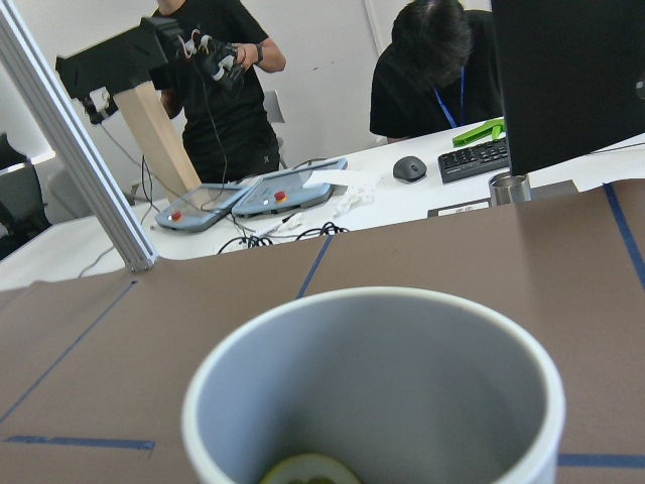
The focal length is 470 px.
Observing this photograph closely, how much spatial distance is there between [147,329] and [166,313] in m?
0.038

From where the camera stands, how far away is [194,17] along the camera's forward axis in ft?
5.522

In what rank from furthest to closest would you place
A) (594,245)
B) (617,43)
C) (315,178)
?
(315,178)
(617,43)
(594,245)

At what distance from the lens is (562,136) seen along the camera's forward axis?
2.094 ft

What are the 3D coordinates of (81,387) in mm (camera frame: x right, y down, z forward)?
(-338, 205, 647)

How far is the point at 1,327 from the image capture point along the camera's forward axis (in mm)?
940

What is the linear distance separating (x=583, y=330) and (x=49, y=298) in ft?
3.237

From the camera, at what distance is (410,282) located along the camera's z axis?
58.6 cm

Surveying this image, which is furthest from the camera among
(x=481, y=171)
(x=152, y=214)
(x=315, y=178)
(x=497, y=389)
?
(x=152, y=214)

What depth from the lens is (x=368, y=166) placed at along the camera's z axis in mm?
1272

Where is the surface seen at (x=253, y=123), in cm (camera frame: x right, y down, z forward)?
(-26.9, -44.6, 177.8)

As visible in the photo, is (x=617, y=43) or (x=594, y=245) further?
(x=617, y=43)

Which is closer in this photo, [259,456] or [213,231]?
[259,456]

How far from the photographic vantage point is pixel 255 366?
13.8 cm

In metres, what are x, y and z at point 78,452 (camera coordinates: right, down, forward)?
(-0.282, 0.243, 0.532)

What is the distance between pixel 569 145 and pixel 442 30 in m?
0.726

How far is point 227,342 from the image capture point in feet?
0.442

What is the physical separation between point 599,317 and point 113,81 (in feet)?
4.645

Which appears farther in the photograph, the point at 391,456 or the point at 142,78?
the point at 142,78

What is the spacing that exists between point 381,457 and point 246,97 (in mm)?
1759

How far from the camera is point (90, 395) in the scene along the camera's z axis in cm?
62.3

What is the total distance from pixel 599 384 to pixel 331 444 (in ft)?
1.051

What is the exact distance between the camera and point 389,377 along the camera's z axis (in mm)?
145
